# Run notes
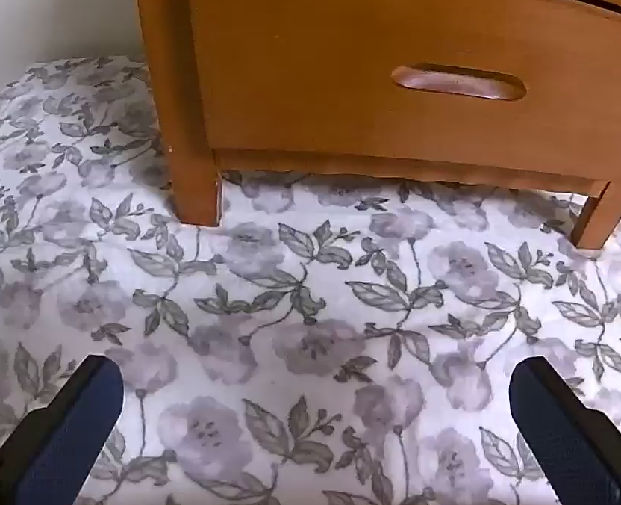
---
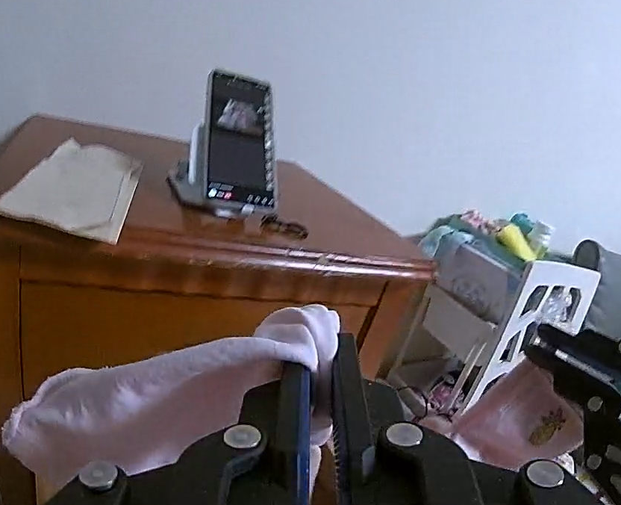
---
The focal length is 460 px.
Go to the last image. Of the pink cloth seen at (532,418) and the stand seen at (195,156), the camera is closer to the pink cloth.
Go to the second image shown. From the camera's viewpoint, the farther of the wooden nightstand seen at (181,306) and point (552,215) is point (552,215).
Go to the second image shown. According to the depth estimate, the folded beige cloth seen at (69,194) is 349 mm from the camera.
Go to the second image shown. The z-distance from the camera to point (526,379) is 212 mm.
